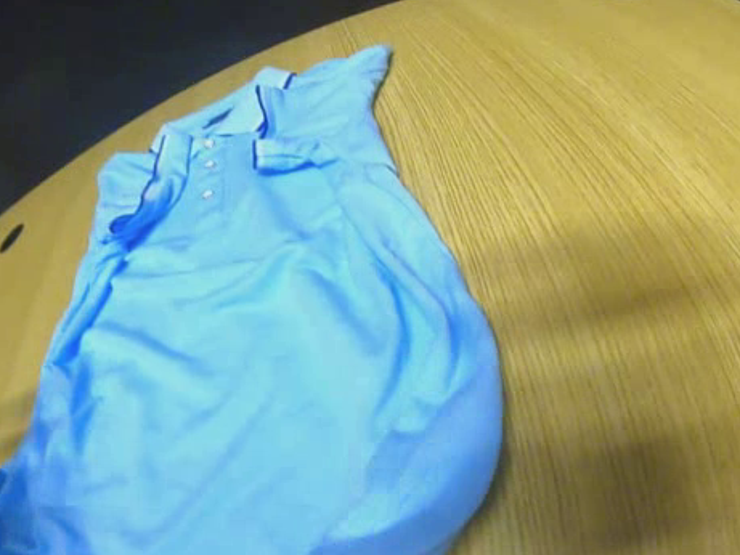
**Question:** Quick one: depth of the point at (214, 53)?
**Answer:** About 57.8 centimeters.

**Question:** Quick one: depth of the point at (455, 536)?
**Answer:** About 13.9 centimeters.

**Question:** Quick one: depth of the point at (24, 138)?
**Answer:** About 58.7 centimeters.

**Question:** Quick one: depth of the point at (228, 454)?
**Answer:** About 20.8 centimeters.

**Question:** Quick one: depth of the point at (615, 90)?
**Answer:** About 28.4 centimeters.

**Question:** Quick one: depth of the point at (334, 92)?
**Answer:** About 39.4 centimeters.

